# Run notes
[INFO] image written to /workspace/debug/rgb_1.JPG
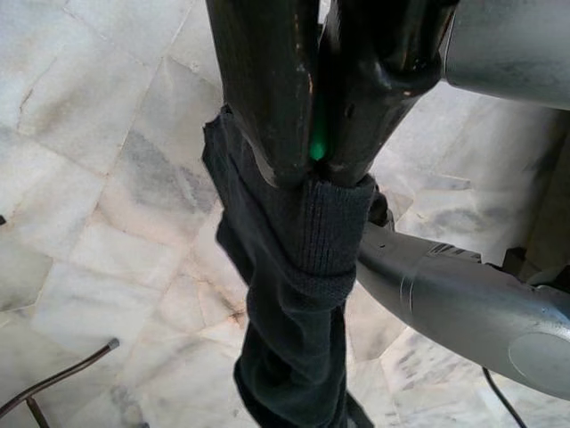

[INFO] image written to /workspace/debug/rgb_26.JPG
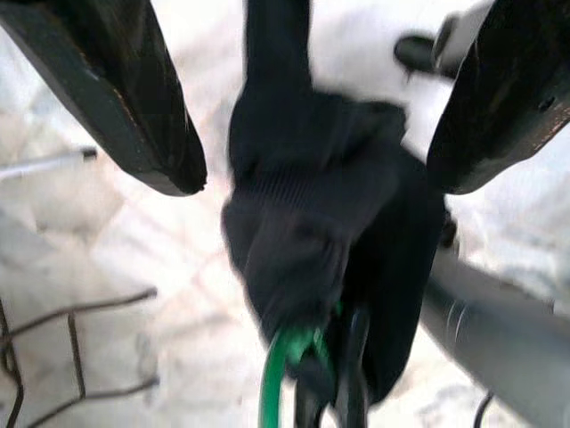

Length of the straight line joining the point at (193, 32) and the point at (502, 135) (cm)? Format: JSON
{"result_cm": 79.0}
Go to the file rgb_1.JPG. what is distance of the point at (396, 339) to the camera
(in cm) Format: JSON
{"result_cm": 115.7}
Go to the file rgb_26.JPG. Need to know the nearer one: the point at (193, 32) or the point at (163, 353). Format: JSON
{"result": "point at (193, 32)"}
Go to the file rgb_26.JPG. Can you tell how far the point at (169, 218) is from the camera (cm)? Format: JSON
{"result_cm": 92.5}
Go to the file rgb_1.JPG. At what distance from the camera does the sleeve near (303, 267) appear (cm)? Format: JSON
{"result_cm": 9.2}
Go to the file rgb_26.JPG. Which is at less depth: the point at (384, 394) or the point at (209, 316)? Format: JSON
{"result": "point at (384, 394)"}
